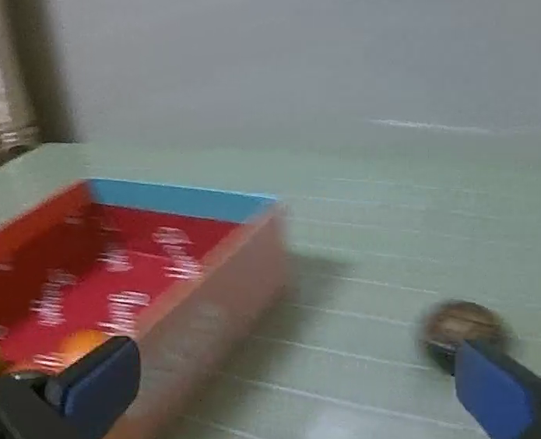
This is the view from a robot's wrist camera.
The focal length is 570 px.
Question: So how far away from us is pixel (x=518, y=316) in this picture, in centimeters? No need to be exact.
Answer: 29 centimeters

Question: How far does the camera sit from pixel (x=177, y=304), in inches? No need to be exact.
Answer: 10 inches

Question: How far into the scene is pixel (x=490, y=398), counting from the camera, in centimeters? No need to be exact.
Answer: 11 centimeters

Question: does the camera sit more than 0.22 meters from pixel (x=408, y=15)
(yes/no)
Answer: yes

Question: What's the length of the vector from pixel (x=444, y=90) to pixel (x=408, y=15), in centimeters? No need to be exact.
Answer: 8 centimeters

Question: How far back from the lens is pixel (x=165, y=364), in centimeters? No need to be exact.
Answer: 26 centimeters

